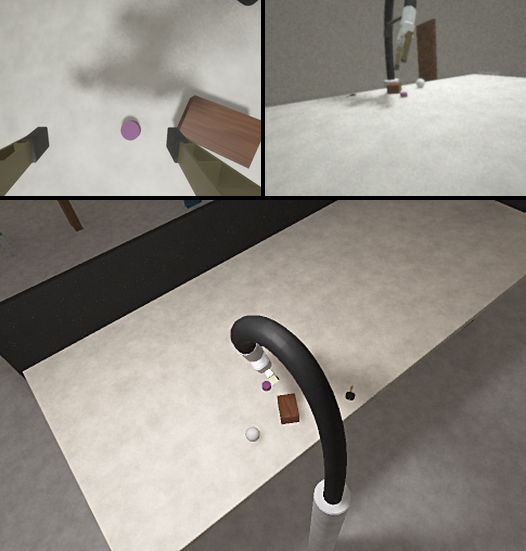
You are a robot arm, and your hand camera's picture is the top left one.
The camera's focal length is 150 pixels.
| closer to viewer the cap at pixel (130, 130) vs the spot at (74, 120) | cap at pixel (130, 130) |
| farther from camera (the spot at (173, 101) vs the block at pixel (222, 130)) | spot at (173, 101) |
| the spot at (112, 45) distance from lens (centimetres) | 24.7 |
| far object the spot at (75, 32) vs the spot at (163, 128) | spot at (75, 32) |
